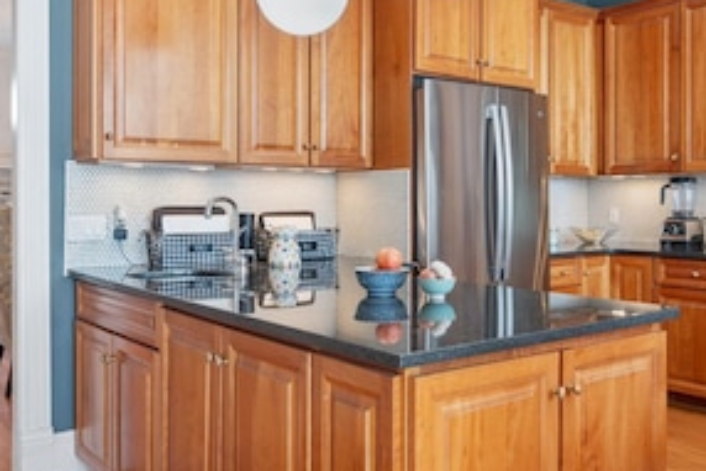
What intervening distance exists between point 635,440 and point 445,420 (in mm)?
695

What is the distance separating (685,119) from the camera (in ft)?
14.5

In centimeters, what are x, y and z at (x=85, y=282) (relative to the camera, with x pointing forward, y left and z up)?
(308, 110, -18)

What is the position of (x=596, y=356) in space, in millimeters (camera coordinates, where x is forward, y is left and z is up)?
(1820, -602, -293)

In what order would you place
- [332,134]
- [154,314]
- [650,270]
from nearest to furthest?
[154,314] < [332,134] < [650,270]

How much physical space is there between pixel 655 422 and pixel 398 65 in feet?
6.96

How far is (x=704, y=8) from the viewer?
14.0ft

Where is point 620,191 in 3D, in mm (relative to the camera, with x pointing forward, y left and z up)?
(5186, -1921, 328)

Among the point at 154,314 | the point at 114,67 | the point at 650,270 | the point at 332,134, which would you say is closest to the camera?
the point at 154,314

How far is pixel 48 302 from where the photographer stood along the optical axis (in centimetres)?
315

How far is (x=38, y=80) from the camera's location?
3.07 metres

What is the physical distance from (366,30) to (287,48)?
481 mm

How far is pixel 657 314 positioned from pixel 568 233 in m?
3.29

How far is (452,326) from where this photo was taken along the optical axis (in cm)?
172

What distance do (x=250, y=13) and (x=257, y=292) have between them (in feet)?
4.87

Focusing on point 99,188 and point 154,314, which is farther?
point 99,188

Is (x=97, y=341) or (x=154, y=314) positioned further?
(x=97, y=341)

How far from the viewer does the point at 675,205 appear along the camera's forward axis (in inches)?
187

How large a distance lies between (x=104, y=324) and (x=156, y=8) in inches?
51.0

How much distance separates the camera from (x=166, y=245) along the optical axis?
10.5 ft

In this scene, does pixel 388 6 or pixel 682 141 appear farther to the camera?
pixel 682 141

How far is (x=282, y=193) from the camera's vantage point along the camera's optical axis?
3.84 m

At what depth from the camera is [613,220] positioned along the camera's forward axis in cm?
521
